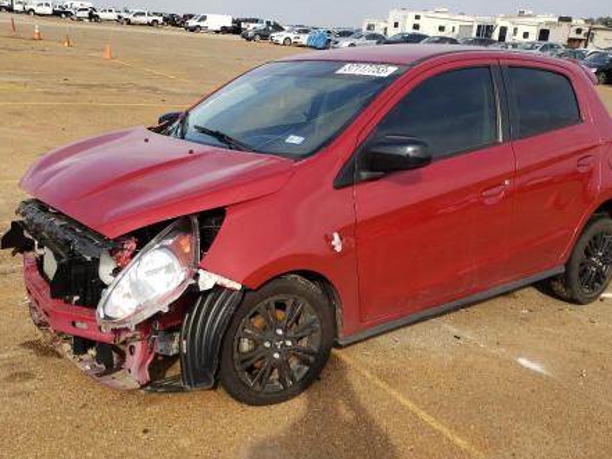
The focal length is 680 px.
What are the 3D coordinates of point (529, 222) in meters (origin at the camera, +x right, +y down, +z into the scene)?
(1.46, -0.04, 4.52)

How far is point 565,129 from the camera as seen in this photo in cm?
478

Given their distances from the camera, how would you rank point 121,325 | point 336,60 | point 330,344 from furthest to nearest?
point 336,60
point 330,344
point 121,325

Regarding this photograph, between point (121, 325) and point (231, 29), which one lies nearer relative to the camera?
point (121, 325)

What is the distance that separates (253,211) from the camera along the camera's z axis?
10.7 feet

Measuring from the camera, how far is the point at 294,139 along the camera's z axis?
12.3ft

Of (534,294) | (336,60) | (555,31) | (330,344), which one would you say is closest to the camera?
(330,344)

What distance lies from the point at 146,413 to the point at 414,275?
1665 millimetres

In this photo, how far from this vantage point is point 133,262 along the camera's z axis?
3.06 meters

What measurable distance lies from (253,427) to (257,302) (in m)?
0.63

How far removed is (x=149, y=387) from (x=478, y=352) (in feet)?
7.19

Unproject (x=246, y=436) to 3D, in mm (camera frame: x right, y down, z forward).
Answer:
(-292, 1012, 3273)

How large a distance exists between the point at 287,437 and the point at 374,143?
158 centimetres

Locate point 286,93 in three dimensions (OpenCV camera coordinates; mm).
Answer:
(-125, -859, 4332)

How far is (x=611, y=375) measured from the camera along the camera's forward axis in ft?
13.9

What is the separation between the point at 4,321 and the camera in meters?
4.32

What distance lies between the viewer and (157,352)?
321 cm

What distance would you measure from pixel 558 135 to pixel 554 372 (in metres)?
1.60

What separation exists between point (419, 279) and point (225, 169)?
51.9 inches

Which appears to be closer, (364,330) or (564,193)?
(364,330)

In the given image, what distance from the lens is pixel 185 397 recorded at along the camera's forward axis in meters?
3.57

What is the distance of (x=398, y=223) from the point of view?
3.72 meters

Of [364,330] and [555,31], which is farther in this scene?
[555,31]
